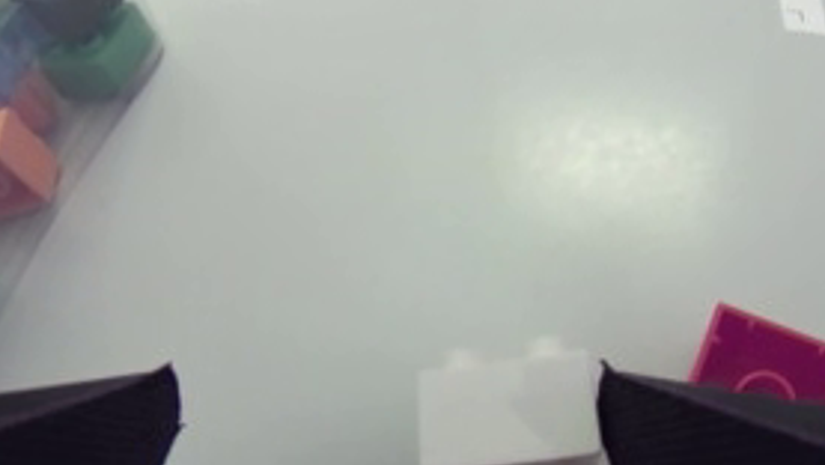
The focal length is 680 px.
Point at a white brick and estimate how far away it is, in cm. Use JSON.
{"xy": [510, 421], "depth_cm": 11.1}
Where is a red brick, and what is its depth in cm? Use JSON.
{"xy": [769, 356], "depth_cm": 11.3}
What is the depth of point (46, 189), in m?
0.204
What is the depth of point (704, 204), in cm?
15.5
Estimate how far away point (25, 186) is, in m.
0.195
